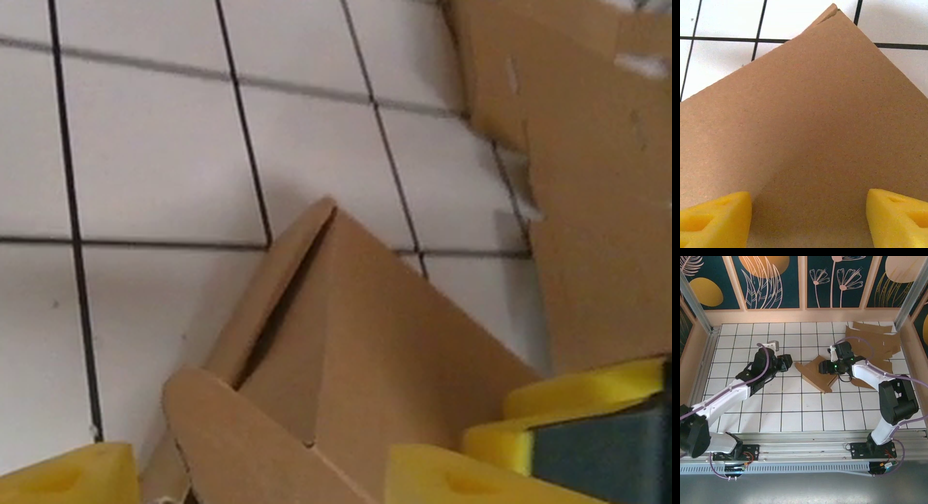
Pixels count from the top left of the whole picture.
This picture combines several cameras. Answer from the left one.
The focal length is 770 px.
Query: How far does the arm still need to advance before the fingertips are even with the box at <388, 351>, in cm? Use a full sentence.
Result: Moving straight along its axis, the tool tip reaches the level of the box at <388, 351> after 16.0 centimetres.
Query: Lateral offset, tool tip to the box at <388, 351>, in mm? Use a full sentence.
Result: To be in line with the box at <388, 351>, the fingertips should slide 49 millimetres right.
